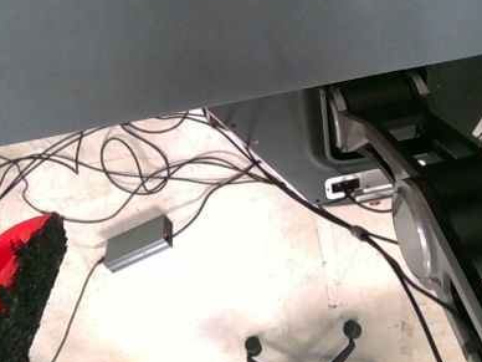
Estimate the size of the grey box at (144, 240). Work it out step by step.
Physical size ≈ 22.1 cm
Opposite edges: (106, 258), (171, 228)
Apparent size = √((171 − 106)² + (258 − 228)²) = 72 px
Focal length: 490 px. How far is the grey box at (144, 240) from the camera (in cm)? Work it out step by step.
Depth = focal length × physical size ÷ apparent size = 490 × 22.1 ÷ 72 = 150.4 cm
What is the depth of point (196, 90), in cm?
21.9
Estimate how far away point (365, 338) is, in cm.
187.6
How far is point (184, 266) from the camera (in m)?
1.552
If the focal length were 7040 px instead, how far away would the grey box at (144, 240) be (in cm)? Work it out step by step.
Depth = focal length × physical size ÷ apparent size = 7040 × 22.1 ÷ 72 = 2160.9 cm
